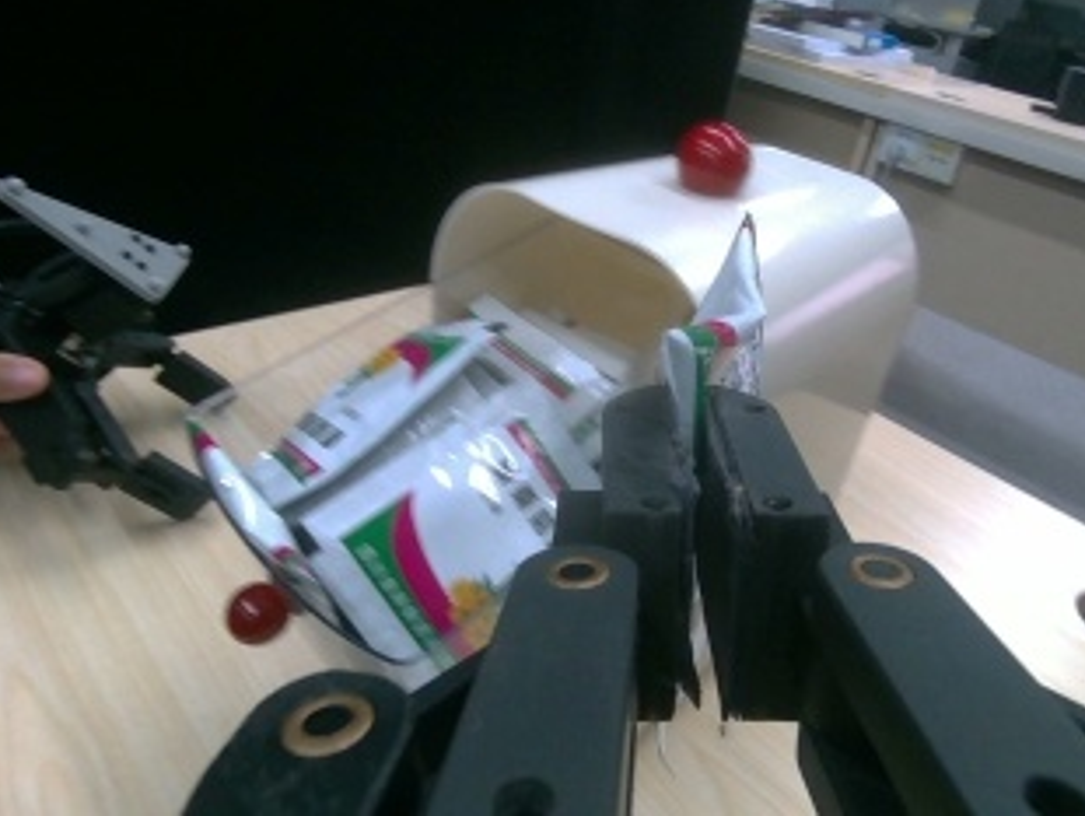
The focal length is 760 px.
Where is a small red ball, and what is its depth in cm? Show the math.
Pixel: (712, 152)
Edges: (680, 157), (750, 157)
Span in pixels = 750 - 680 = 70 px
True span ~ 2.3 cm
Depth = focal length * true span / span in pixels = 760 * 2.3 / 70 = 25.0 cm
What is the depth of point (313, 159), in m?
0.891
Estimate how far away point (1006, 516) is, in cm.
49.6
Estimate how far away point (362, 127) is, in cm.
92.5
